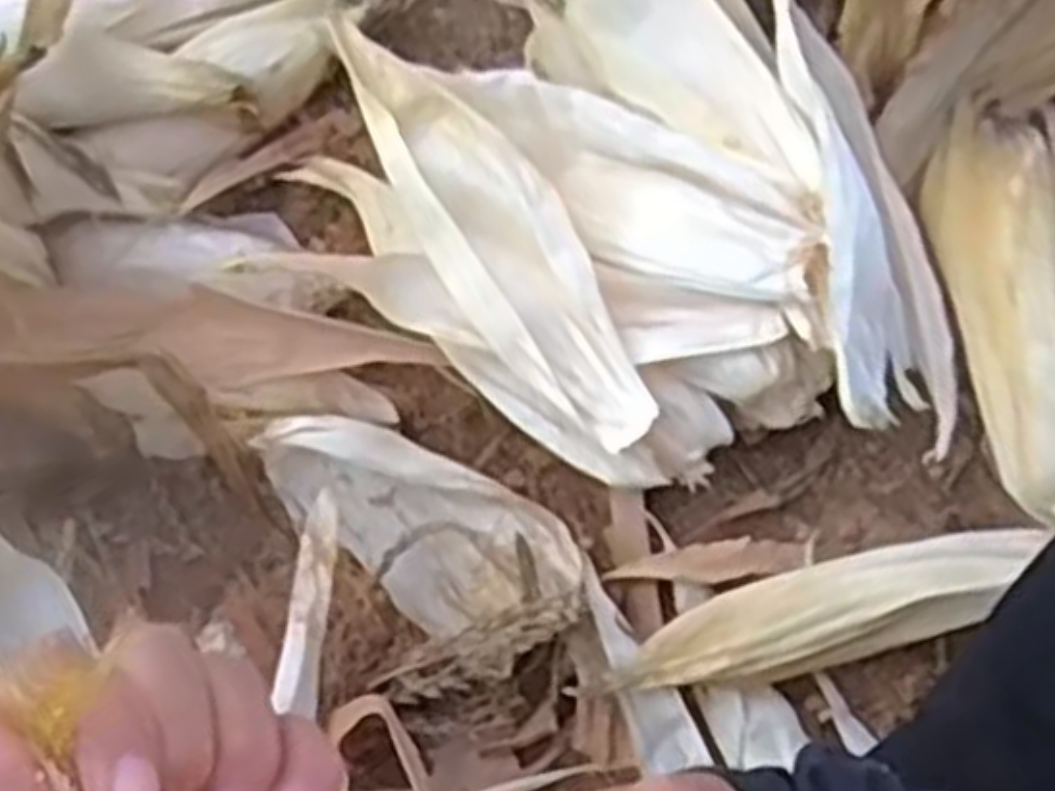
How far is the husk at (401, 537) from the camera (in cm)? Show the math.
Edges: (256, 435), (573, 609)
True span ≈ 17.3 cm
Apparent span = √((573 - 256)² + (609 - 435)²) = 362 px
Focal length ≈ 1310 px
Distance = focal length · true span / apparent span = 1310 · 17.3 / 362 = 62.6 cm
